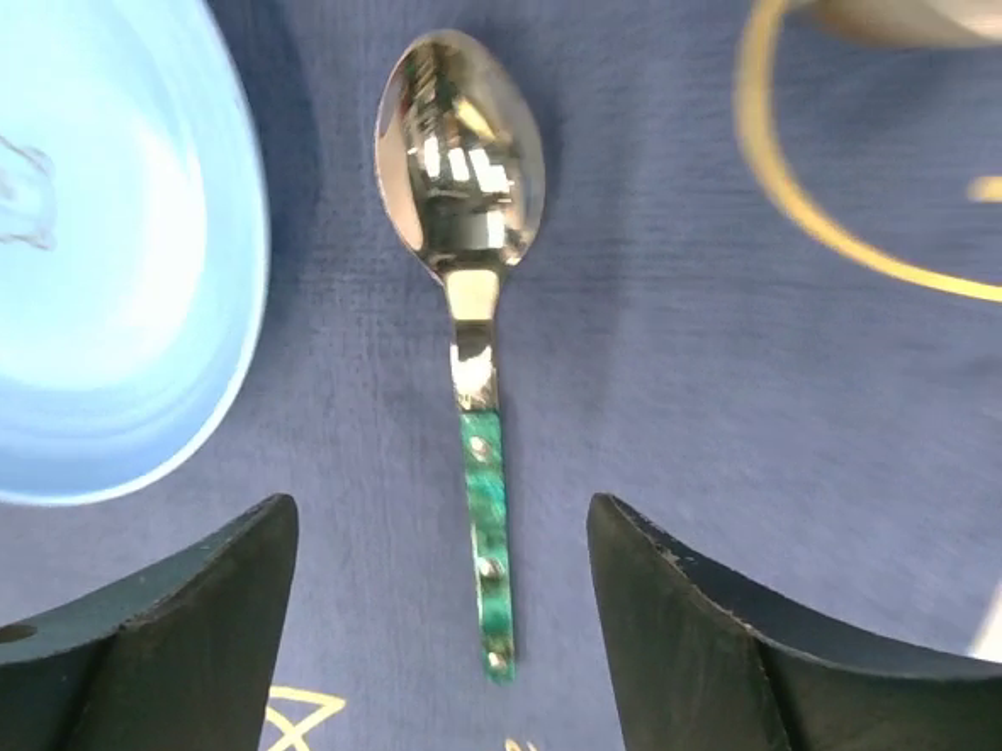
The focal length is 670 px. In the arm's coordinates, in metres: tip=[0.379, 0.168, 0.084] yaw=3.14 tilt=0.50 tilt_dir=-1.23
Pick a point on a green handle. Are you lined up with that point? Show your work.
Green handle: pixel (483, 442)
Spot straight below the gripper: (477, 411)
Offset right in the image ≈ 0.002 m
Offset up in the image ≈ -0.010 m
Image right, in the arm's axes = (cos(yaw), sin(yaw)) = (cos(3.14), sin(3.14)) = (-1.000, 0.002)
Image up, in the arm's axes = (-sin(yaw), cos(yaw)) = (-0.002, -1.000)
Move = offset right × image right + offset up × image up = 0.002 × (-1.000, 0.002) + (-0.010) × (-0.002, -1.000) = (-0.002, 0.010) m
Goal = tip + move = (0.379, 0.168) + (-0.002, 0.010) = (0.377, 0.178) m
Distance to move = √((-0.002)² + 0.010²) = 0.010 m
Lined up (within 0.02 m)? 0.010 < 0.02, so yes
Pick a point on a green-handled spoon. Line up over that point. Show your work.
Green-handled spoon: pixel (461, 165)
Spot straight below the gripper: (477, 411)
Offset right in the image ≈ -0.002 m
Offset up in the image ≈ 0.070 m
Image right, in the arm's axes = (cos(yaw), sin(yaw)) = (cos(3.14), sin(3.14)) = (-1.000, 0.002)
Image up, in the arm's axes = (-sin(yaw), cos(yaw)) = (-0.002, -1.000)
Move = offset right × image right + offset up × image up = -0.002 × (-1.000, 0.002) + 0.070 × (-0.002, -1.000) = (0.002, -0.070) m
Goal = tip + move = (0.379, 0.168) + (0.002, -0.070) = (0.381, 0.098) m
Distance to move = √(0.002² + (-0.070)²) = 0.070 m
Lined up to begin with (within 0.02 m)? 0.070 ≥ 0.02, so no
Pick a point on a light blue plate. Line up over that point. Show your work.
Light blue plate: pixel (94, 225)
Spot straight below the gripper: (477, 411)
Offset right in the image ≈ -0.117 m
Offset up in the image ≈ 0.051 m
Image right, in the arm's axes = (cos(yaw), sin(yaw)) = (cos(3.14), sin(3.14)) = (-1.000, 0.002)
Image up, in the arm's axes = (-sin(yaw), cos(yaw)) = (-0.002, -1.000)
Move = offset right × image right + offset up × image up = -0.117 × (-1.000, 0.002) + 0.051 × (-0.002, -1.000) = (0.117, -0.051) m
Goal = tip + move = (0.379, 0.168) + (0.117, -0.051) = (0.496, 0.117) m
Distance to move = √(0.117² + (-0.051)²) = 0.128 m
Lined up to begin with (within 0.02 m)? 0.128 ≥ 0.02, so no
